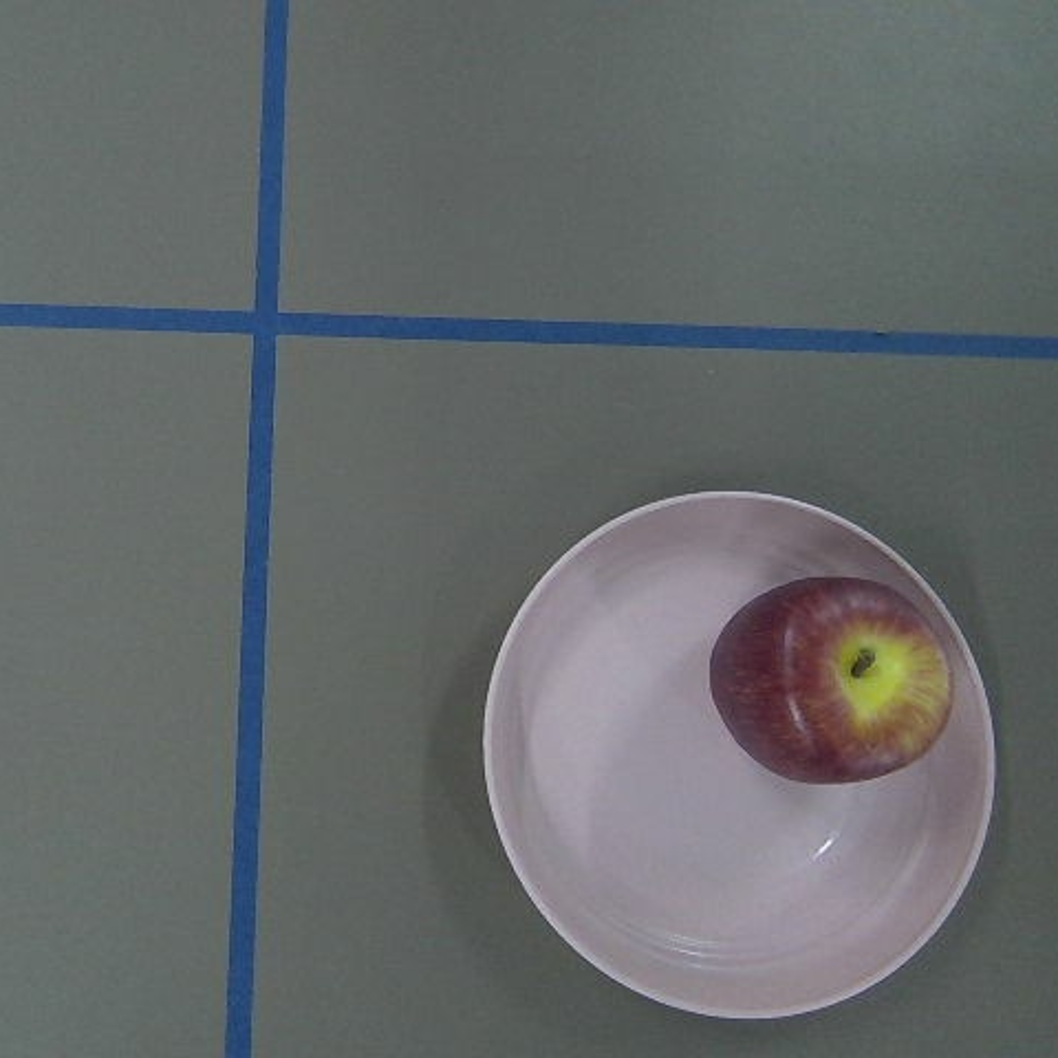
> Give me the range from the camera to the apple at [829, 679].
about 35.4cm
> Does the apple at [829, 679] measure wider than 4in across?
no
